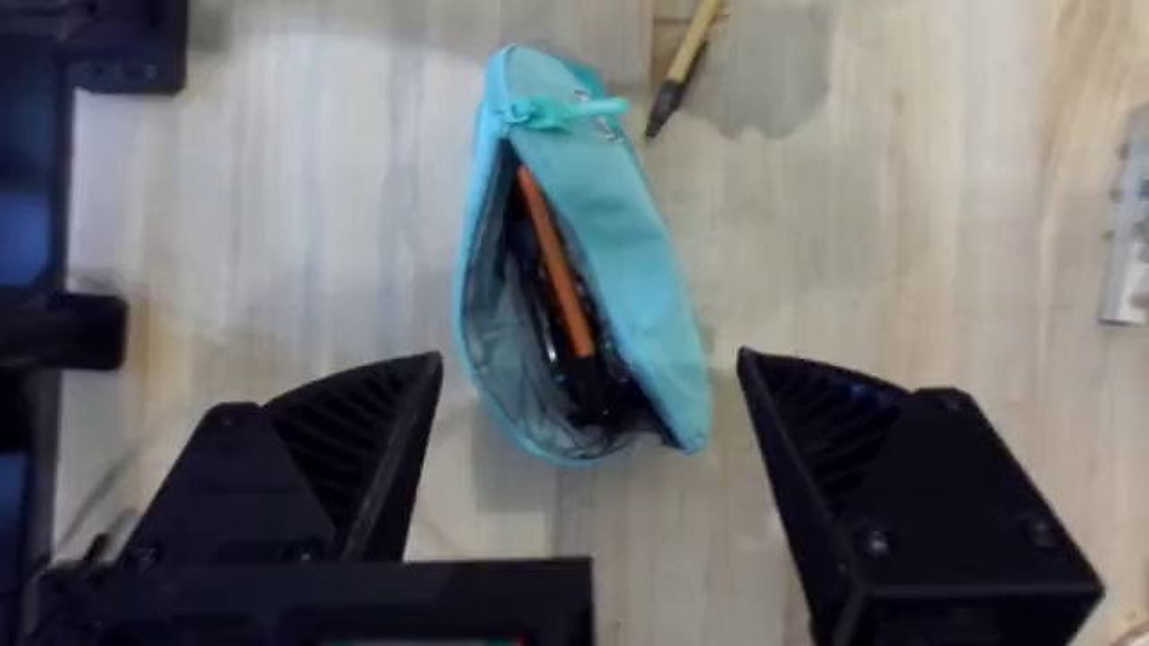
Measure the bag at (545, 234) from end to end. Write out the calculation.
True size ~ 20.5 cm
Edge pixels: (491, 59), (612, 450)
Size in the image = sqrt((612 - 491)**2 + (450 - 59)**2) = 409 px
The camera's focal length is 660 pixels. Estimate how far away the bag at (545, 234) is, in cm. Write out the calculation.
Distance from the camera = focal length * true size / size in the image = 660 * 20.5 / 409 = 33.1 cm
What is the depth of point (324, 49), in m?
0.404
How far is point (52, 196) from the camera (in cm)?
40.5
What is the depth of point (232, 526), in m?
0.133
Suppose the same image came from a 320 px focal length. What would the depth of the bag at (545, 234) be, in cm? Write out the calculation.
Distance from the camera = focal length * true size / size in the image = 320 * 20.5 / 409 = 16.0 cm
